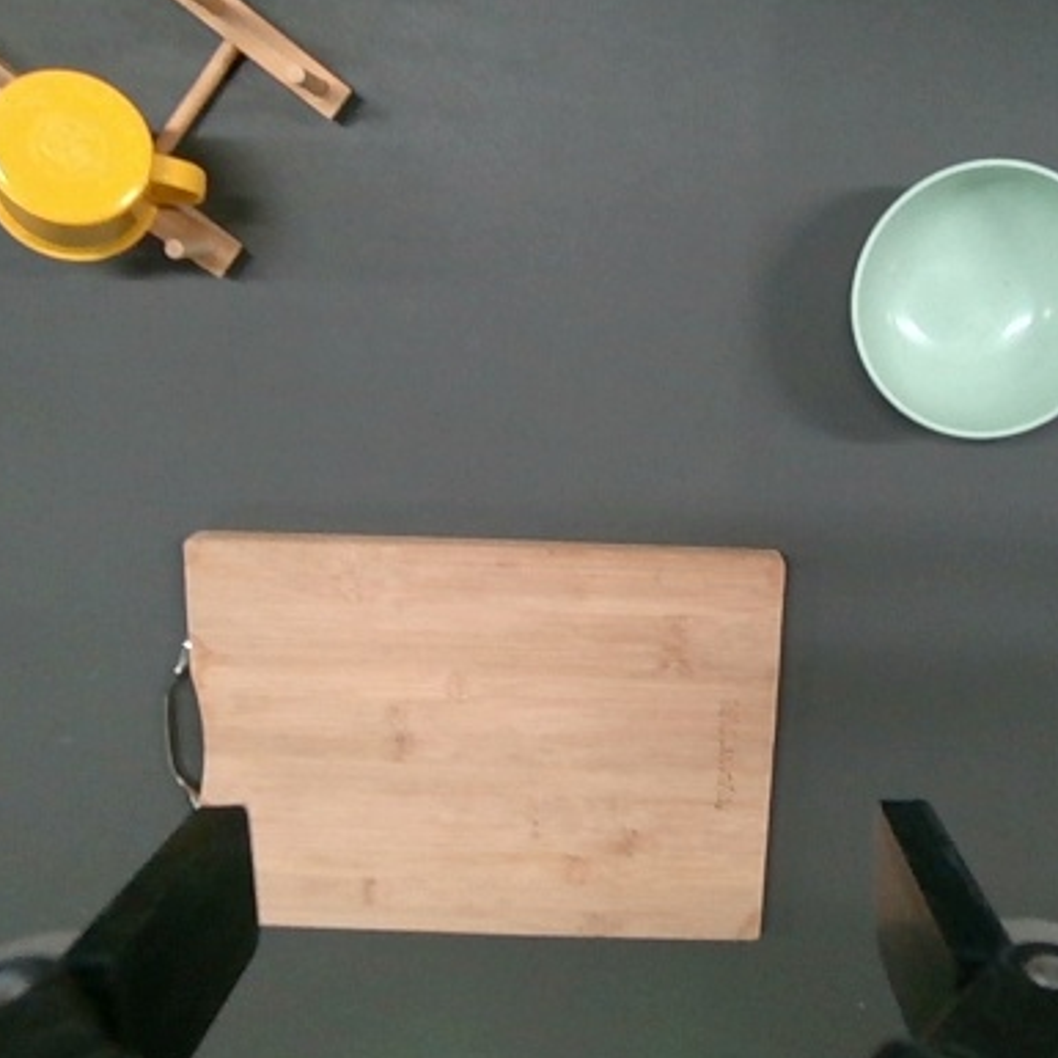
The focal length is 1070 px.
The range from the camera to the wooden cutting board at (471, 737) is 607 millimetres.
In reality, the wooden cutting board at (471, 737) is 325 millimetres wide.
